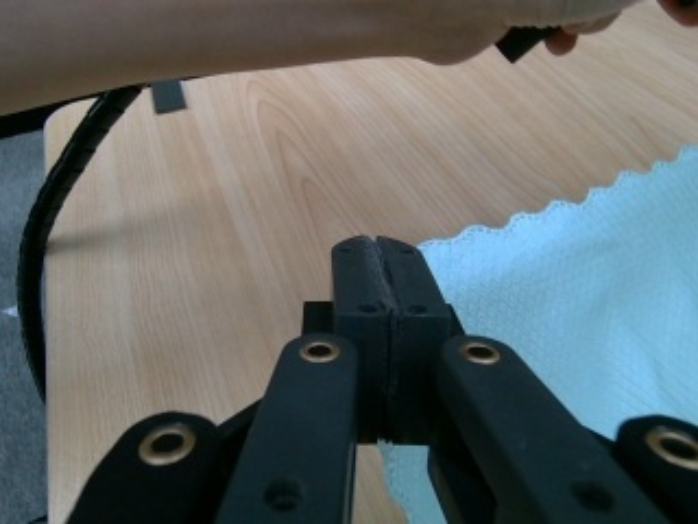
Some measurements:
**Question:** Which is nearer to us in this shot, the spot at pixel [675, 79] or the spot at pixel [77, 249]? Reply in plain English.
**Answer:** The spot at pixel [77, 249], it seems.

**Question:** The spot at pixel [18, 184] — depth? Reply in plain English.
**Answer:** It's roughly 1.270 metres from the lens.

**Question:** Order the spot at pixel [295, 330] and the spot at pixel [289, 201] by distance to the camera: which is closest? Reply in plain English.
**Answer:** The spot at pixel [295, 330] is closer to the camera.

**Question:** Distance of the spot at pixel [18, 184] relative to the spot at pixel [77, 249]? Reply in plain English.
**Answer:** Approximately 1.313 metres.

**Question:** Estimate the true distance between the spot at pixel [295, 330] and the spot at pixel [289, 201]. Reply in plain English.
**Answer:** About 0.083 metres, straight-line.

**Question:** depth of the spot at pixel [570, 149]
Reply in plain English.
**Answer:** Approximately 0.297 metres.

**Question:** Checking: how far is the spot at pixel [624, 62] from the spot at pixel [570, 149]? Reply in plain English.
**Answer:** Roughly 0.140 metres in a straight line.

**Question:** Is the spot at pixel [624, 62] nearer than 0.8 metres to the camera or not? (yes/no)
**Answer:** Yes

